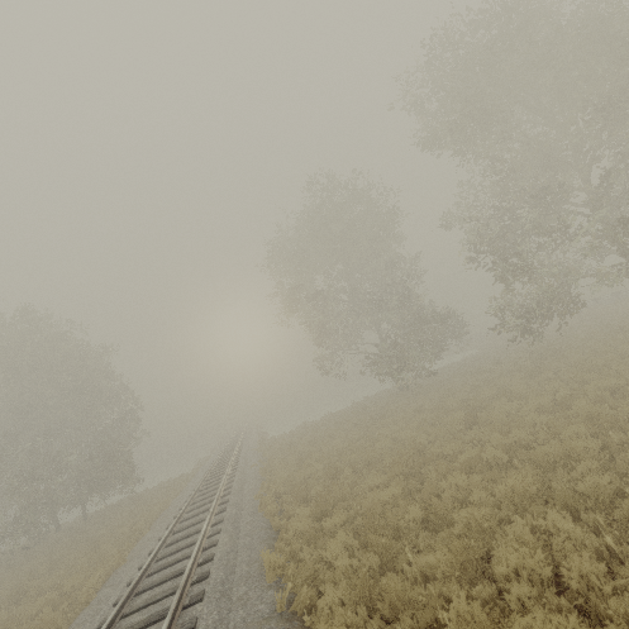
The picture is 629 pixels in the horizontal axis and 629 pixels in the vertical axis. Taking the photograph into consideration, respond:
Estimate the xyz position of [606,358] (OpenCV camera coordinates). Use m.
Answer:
(10.53, 1.55, 15.58)

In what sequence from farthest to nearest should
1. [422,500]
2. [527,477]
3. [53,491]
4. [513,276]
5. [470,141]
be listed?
[53,491], [470,141], [513,276], [422,500], [527,477]

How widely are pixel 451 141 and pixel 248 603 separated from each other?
73.8 ft

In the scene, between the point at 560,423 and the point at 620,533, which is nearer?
the point at 620,533

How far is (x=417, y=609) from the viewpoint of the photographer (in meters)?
6.34

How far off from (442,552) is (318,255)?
25.7m

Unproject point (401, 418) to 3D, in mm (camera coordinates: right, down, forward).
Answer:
(4339, 5212, 21303)

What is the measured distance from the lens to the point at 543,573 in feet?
18.7

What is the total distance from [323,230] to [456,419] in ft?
64.1

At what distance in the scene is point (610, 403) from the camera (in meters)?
11.8

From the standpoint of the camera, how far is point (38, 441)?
25.9 m

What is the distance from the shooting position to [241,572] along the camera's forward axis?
30.5 feet

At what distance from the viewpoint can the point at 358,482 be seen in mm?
13347

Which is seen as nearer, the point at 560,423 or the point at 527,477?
the point at 527,477

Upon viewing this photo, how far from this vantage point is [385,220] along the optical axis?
101ft

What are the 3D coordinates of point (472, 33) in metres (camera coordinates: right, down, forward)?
(8.14, -14.65, 20.85)

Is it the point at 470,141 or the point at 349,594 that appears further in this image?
the point at 470,141

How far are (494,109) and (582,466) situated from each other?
18101mm

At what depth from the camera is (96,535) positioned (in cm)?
2307

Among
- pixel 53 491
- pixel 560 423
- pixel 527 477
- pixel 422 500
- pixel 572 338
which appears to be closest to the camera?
pixel 527 477

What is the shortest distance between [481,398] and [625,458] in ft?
28.2

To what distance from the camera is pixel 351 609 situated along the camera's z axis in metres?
6.87

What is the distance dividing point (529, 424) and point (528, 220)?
11900 mm
